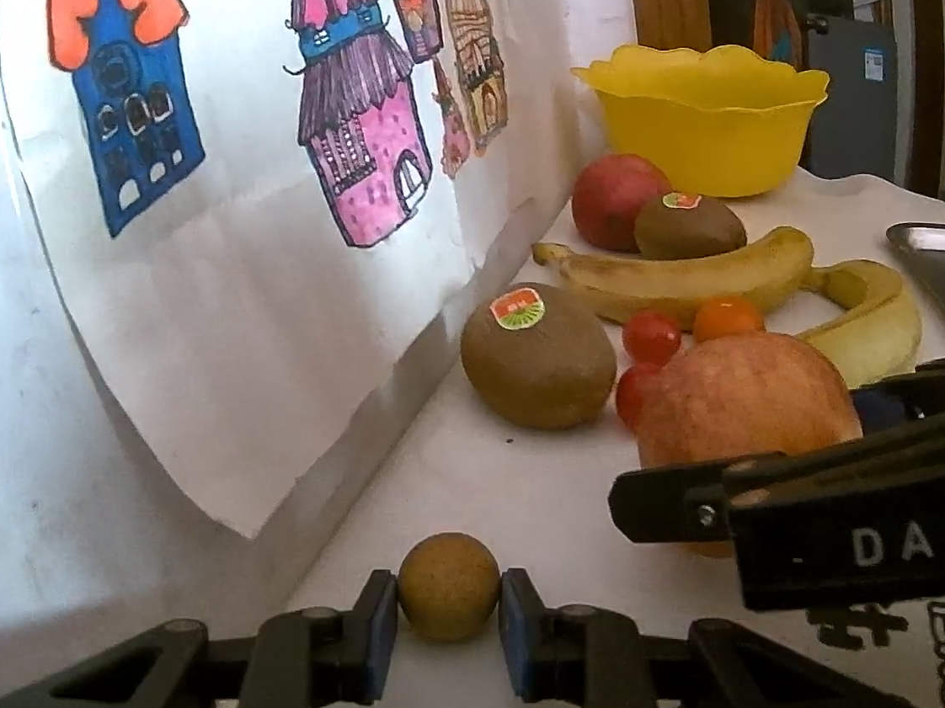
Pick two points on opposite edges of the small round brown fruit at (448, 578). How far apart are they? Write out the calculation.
Physical span ≈ 2.8 cm
Edges: (448, 532), (448, 644)
Span in the image = 644 − 532 = 112 px
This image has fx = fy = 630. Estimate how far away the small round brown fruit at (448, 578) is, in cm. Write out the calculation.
Distance = focal length × physical span ÷ span in the image = 630 × 2.8 ÷ 112 = 15.8 cm
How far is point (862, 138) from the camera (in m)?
1.422
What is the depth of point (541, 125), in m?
0.420
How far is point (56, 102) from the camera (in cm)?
9.2
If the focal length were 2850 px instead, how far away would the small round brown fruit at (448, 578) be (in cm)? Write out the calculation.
Distance = focal length × physical span ÷ span in the image = 2850 × 2.8 ÷ 112 = 71.2 cm
